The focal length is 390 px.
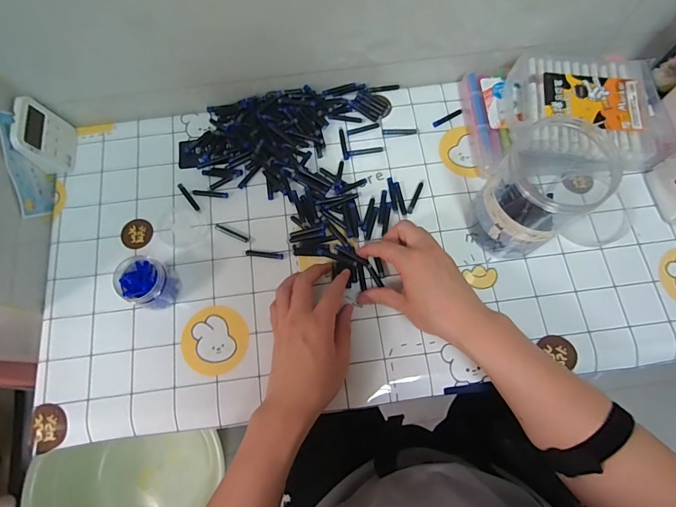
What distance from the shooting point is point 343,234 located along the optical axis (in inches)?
19.65

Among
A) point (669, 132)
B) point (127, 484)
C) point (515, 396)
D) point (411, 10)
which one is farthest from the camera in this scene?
point (127, 484)

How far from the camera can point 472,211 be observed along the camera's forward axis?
514 mm

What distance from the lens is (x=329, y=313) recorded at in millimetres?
414

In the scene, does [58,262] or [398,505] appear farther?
[58,262]

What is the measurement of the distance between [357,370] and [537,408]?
0.185 meters

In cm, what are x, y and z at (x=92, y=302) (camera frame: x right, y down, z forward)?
(-29.7, 5.9, 47.6)

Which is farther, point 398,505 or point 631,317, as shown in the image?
point 631,317

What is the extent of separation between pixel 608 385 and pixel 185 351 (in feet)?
4.888

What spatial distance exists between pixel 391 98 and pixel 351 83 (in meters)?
0.063

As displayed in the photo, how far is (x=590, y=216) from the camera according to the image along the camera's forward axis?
513mm

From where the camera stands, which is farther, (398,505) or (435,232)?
(435,232)

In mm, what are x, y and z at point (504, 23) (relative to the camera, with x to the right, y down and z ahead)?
(213, -295, 505)

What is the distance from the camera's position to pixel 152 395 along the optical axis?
442 mm

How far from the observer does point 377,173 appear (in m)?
0.530

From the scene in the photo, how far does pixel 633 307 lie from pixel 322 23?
504mm

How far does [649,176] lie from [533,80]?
203mm

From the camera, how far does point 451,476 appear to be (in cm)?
42.9

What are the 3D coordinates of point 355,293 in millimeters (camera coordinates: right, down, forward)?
(21, 49, 479)

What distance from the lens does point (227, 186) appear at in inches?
20.54

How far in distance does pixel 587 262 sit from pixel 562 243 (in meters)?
0.037

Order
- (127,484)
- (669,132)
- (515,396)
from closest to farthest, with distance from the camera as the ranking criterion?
(515,396)
(669,132)
(127,484)

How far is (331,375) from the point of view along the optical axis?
39.7 cm
